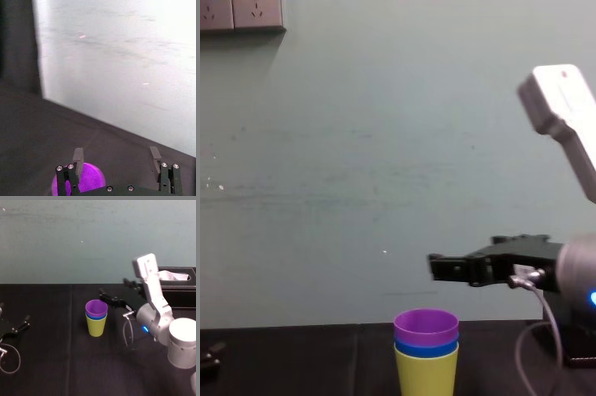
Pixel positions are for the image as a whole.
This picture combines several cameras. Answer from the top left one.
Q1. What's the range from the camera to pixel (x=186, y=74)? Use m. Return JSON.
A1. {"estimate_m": 0.548}

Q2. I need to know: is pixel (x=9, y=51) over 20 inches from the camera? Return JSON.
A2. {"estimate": true}

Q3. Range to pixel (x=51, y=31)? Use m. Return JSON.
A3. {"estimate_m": 0.805}

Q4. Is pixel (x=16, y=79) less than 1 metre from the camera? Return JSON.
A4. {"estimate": true}

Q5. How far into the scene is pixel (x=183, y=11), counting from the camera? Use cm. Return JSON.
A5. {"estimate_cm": 48.5}

